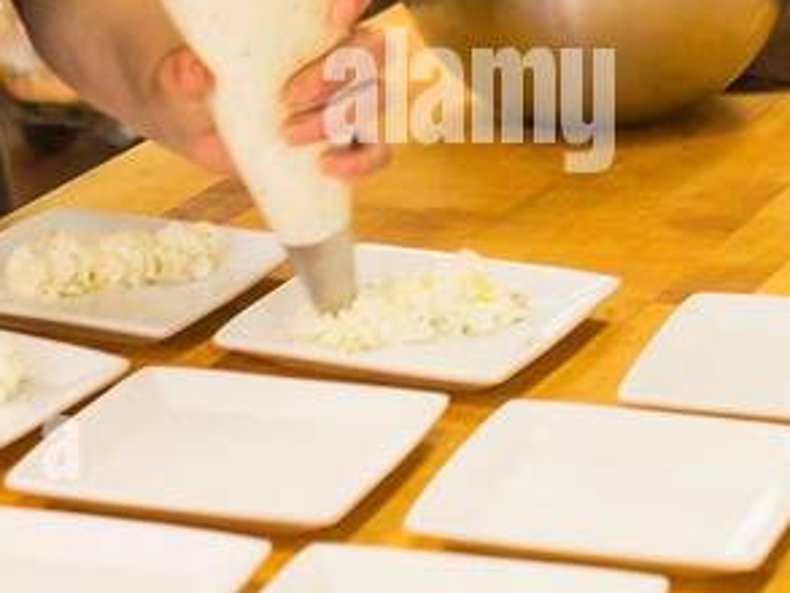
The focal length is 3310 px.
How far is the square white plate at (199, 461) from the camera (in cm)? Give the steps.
Endpoints: (6, 483), (445, 405)
Physical size ≈ 22.1 cm
Size in the image = √((445 − 6)² + (483 − 405)²) = 446 px
Distance from the camera = focal length × physical size ÷ size in the image = 3310 × 22.1 ÷ 446 = 164.0 cm
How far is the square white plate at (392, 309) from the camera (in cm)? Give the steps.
Endpoints: (218, 340), (613, 278)
Physical size ≈ 21.6 cm
Size in the image = √((613 − 218)² + (340 − 278)²) = 400 px
Distance from the camera = focal length × physical size ÷ size in the image = 3310 × 21.6 ÷ 400 = 178.7 cm
